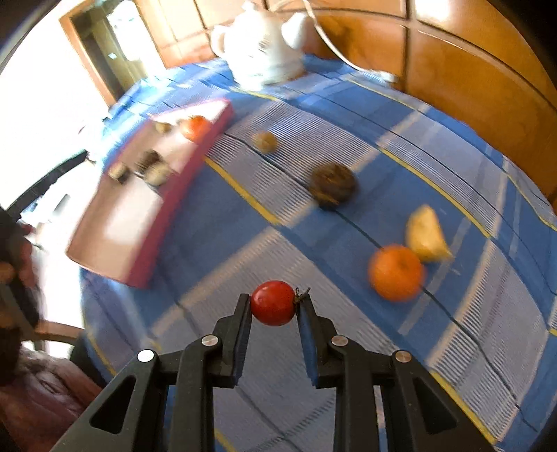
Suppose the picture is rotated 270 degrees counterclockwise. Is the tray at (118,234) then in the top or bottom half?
Top.
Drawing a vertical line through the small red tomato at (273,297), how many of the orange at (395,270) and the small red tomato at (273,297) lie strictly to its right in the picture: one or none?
One.
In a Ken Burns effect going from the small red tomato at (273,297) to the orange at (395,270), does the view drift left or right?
Right.
